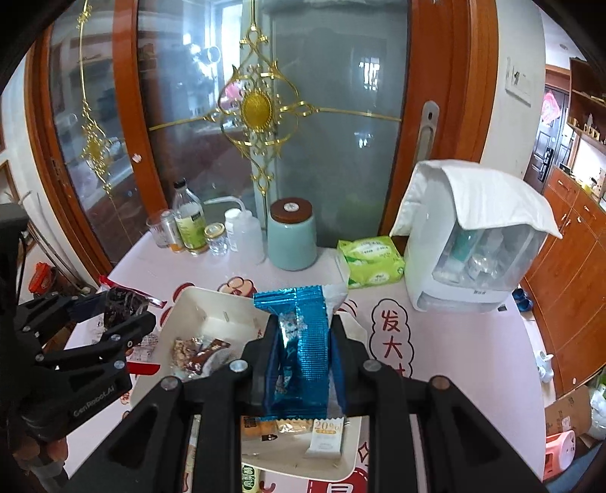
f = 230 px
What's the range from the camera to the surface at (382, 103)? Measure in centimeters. 36.1 cm
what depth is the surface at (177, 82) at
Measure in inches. 13.8 in
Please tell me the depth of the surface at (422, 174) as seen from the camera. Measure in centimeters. 36.8 cm
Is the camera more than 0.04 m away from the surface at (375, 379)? yes
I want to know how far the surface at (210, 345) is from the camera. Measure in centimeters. 34.8 cm
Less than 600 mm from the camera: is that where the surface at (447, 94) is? yes
